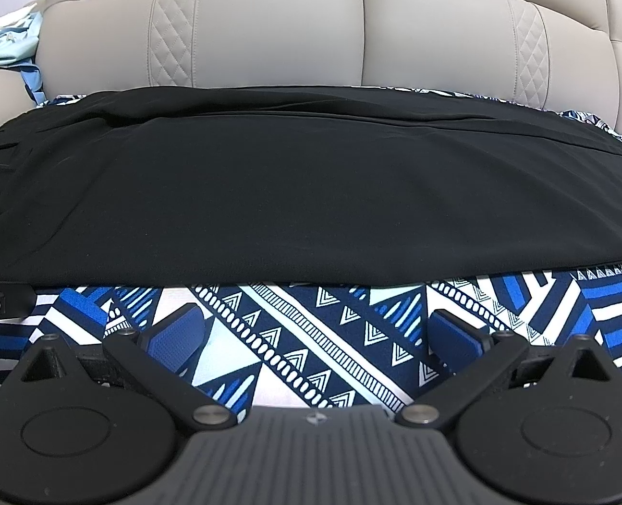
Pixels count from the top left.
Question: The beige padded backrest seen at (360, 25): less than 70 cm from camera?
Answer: yes

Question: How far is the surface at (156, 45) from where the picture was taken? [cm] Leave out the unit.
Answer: 50.4

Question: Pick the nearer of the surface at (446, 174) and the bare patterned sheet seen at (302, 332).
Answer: bare patterned sheet seen at (302, 332)

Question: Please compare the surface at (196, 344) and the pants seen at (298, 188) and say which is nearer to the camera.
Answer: surface at (196, 344)

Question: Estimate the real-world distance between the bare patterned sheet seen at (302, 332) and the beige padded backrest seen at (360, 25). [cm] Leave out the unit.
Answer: 58.2

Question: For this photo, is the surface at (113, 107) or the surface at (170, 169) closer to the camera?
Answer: surface at (170, 169)

